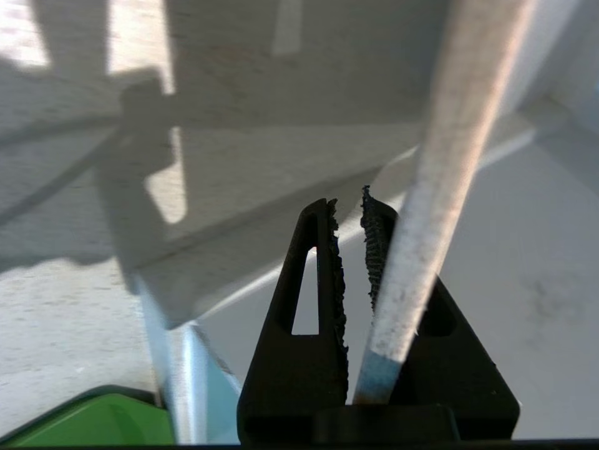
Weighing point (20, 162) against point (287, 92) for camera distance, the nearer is point (20, 162).
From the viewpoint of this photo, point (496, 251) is 0.373 metres away.
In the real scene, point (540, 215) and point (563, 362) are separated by 0.171 metres, point to point.
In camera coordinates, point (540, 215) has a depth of 0.417 metres.
